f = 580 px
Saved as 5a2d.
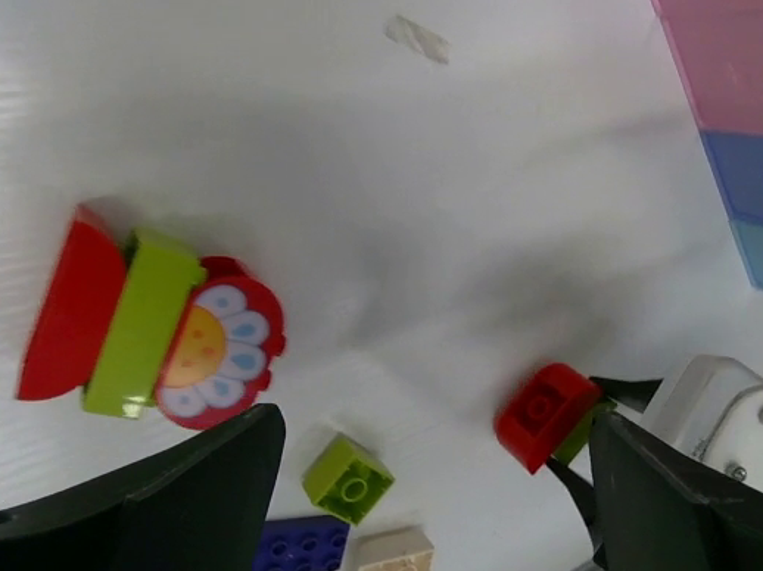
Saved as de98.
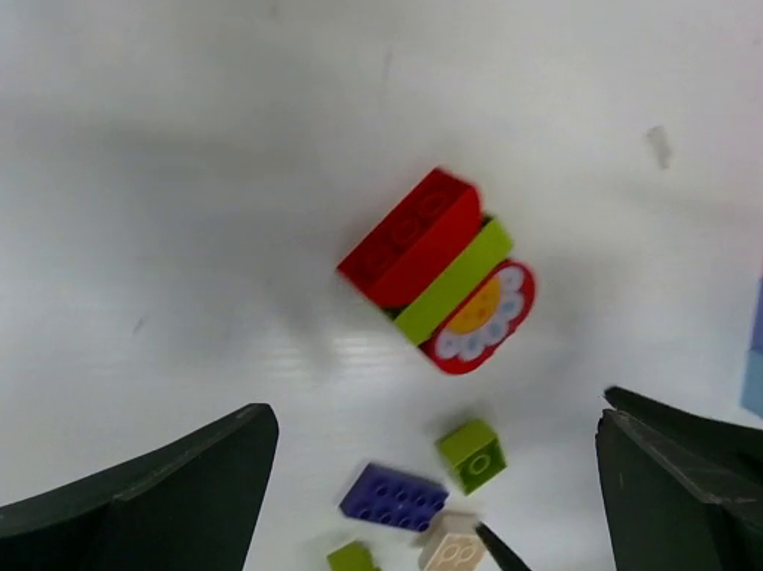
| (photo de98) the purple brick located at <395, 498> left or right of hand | left |
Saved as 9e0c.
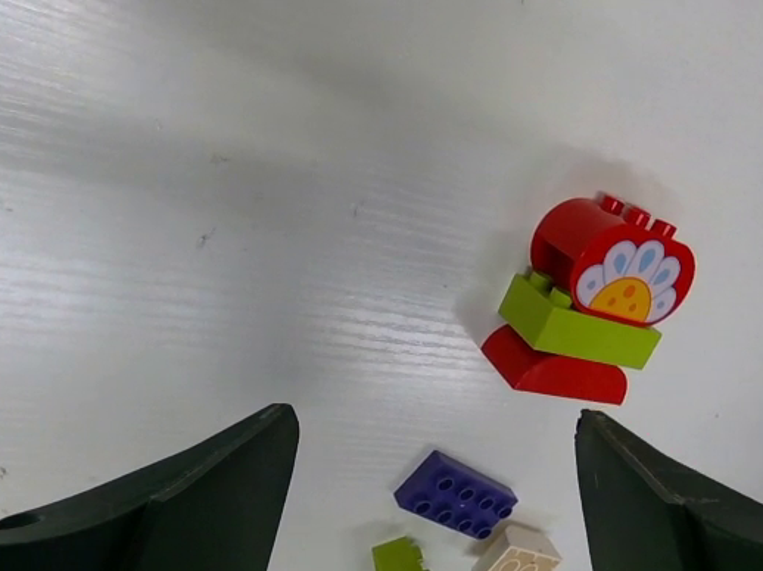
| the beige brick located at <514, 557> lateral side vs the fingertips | right |
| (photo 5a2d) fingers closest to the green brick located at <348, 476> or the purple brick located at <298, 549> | green brick |
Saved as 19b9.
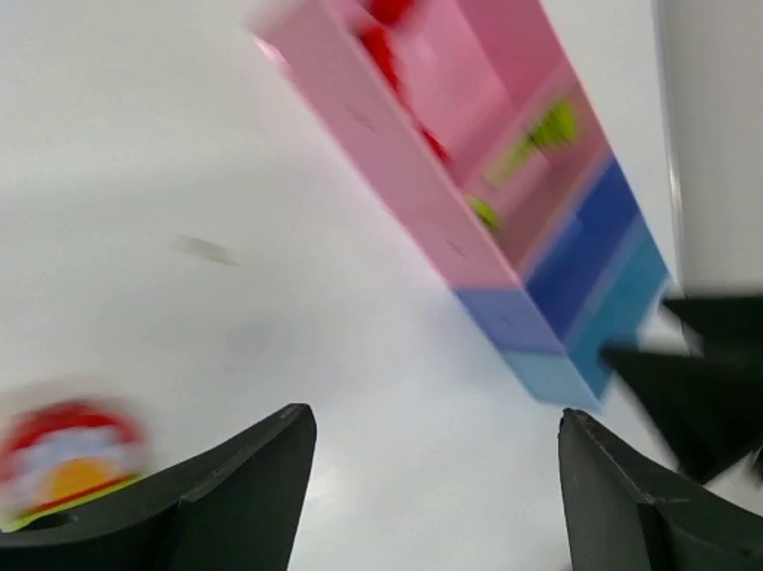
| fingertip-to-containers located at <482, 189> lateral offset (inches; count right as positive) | +1.1 |
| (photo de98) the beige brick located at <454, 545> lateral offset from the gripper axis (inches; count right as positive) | +0.3 |
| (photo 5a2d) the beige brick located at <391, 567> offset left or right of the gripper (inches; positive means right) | -1.1 |
